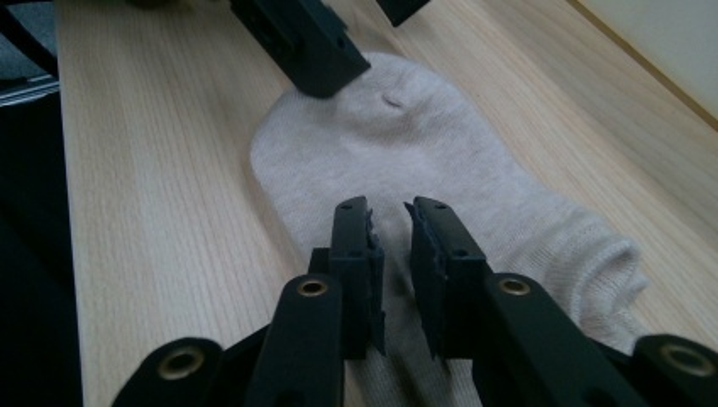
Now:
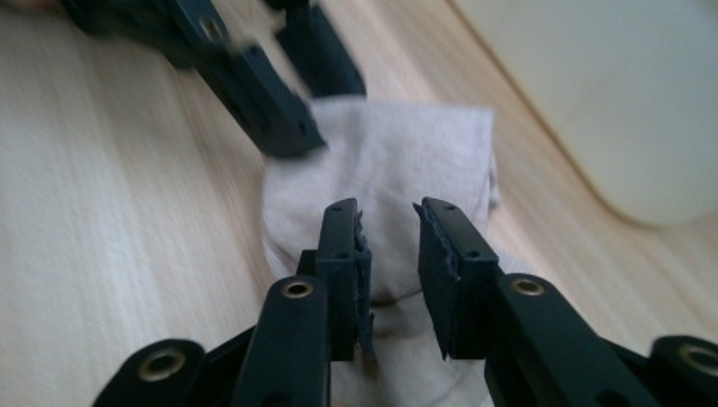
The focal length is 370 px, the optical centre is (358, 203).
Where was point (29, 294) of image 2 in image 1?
[170, 327]
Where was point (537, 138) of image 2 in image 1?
[707, 137]
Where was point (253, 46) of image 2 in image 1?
moved
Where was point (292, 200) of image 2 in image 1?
hidden
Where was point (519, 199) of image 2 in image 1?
[700, 211]
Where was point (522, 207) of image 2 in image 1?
[707, 222]
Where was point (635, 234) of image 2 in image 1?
out of view
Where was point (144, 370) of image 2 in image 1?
on the gripper
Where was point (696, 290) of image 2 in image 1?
out of view
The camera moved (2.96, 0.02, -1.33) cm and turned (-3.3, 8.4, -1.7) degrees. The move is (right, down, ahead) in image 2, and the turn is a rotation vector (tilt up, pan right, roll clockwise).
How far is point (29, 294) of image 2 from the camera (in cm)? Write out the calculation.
In image 1: (170, 327)
Lens distortion: small
Without the rotation = (170, 327) rotated by (3.3, -8.4, 1.7) degrees = (96, 307)
Shift in x = 96 - 29 = 67 px
Pixels from centre = 96 - 358 = -262 px
Depth = (focal length * move right - pixels from centre * move ahead) / shift = (370 * 2.96 - (-262) * (-1.33)) / 67 = (1095.2 - 348.46) / 67 = 746.74 / 67 = 11.1 cm
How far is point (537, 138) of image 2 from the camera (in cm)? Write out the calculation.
In image 1: (707, 137)
Lens distortion: small
Without the rotation = (707, 137) rotated by (3.3, -8.4, 1.7) degrees = (621, 132)
Shift in x = 621 - 537 = 84 px
Pixels from centre = 621 - 358 = 263 px
Depth = (focal length * move right - pixels from centre * move ahead) / shift = (370 * 2.96 - 263 * (-1.33)) / 84 = (1095.2 - (-349.79)) / 84 = 1444.99 / 84 = 17.2 cm
